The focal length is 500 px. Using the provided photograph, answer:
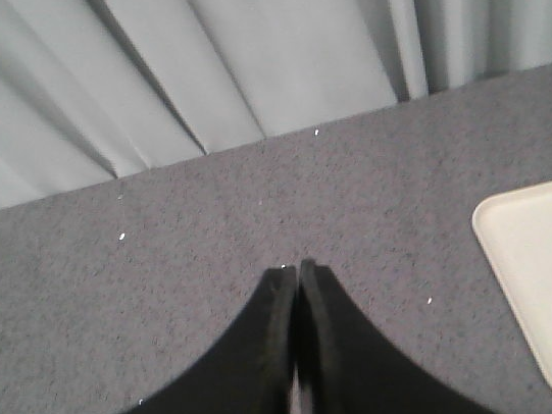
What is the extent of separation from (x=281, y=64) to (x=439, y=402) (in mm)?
594

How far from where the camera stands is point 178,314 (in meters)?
0.55

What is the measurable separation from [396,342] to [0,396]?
0.42 meters

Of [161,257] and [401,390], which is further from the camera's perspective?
[161,257]

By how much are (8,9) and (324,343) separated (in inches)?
23.75

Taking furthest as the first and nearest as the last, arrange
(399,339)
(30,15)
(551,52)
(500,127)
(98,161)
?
1. (98,161)
2. (551,52)
3. (500,127)
4. (30,15)
5. (399,339)

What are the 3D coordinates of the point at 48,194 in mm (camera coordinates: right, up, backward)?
(-337, 20, -762)

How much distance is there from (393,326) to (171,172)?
1.277ft

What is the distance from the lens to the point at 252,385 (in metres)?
0.07

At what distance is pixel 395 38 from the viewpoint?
0.61 metres

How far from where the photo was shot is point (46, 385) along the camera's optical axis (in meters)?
0.55

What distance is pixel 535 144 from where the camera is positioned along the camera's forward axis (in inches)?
21.68

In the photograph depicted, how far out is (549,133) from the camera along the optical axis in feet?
1.82

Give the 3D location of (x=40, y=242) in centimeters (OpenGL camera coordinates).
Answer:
(-31.9, -4.7, -70.2)

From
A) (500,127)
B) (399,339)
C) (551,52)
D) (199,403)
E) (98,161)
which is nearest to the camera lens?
(199,403)

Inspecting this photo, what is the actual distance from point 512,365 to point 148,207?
471 millimetres

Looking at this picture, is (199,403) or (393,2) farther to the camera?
(393,2)

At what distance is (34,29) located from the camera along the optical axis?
1.808ft

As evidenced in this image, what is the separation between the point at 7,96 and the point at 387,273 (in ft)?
1.64

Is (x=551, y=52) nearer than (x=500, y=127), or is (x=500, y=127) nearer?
(x=500, y=127)

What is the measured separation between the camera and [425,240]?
1.691 ft

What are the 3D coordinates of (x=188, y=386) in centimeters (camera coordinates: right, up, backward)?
(-1.2, -2.4, -6.9)

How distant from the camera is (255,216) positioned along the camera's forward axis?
0.61 metres
